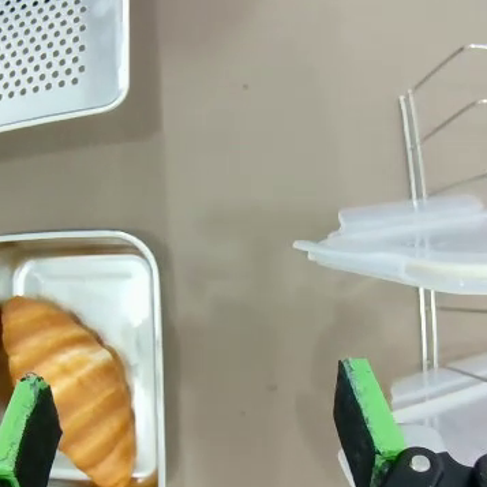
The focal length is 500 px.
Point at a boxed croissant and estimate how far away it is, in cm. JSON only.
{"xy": [63, 308], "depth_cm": 34.1}
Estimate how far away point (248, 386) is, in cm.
33.1
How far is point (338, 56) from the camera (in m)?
0.33
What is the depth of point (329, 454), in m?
0.33
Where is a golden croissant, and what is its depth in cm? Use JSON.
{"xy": [48, 344], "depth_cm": 30.5}
